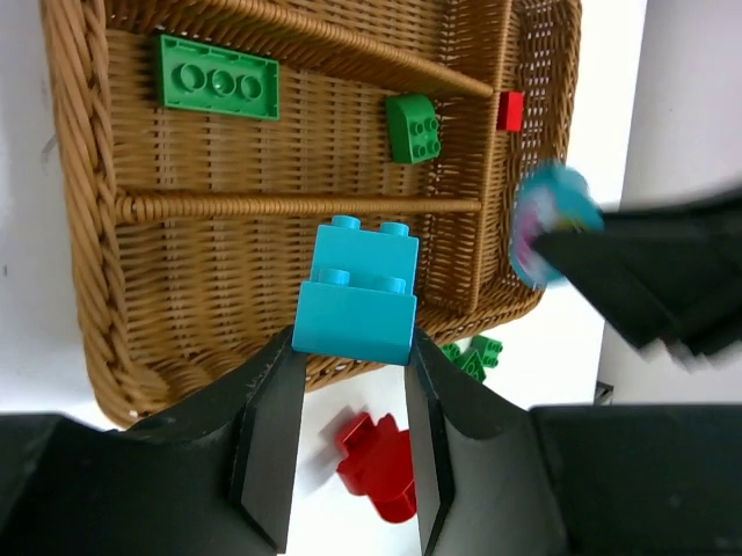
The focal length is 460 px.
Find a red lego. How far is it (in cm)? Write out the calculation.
Position in the image: (375, 469)
Edges: (370, 417), (379, 515)
Size in the image = sqrt((379 - 370)^2 + (515 - 417)^2) = 98 px
Real size: about 7.2 cm
Depth = focal length * real size / size in the image = 460 * 7.2 / 98 = 33.8 cm
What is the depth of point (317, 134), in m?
0.29
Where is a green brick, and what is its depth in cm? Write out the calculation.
Position in the image: (206, 78)
Edges: (157, 70), (278, 85)
Size in the image = sqrt((278 - 157)^2 + (85 - 70)^2) = 122 px
Real size: about 6.4 cm
Depth = focal length * real size / size in the image = 460 * 6.4 / 122 = 24.1 cm
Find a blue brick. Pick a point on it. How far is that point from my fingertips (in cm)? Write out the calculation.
Where the fingertips would meet: at (354, 335), depth: about 14.9 cm
Blue brick: at (356, 307), depth: about 12.4 cm
Ahead = object depth - fingertip depth = 12.4 - 14.9 = -2.5 cm
Right of the fingertips: about 0.2 cm
Down from the fingertips: about -1.1 cm
Total distance = sqrt(ahead^2 + right^2 + down^2) = sqrt((-2.5)^2 + 0.2^2 + (-1.1)^2) = 2.7 cm
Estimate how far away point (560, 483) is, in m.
0.03
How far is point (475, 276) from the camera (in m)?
0.36
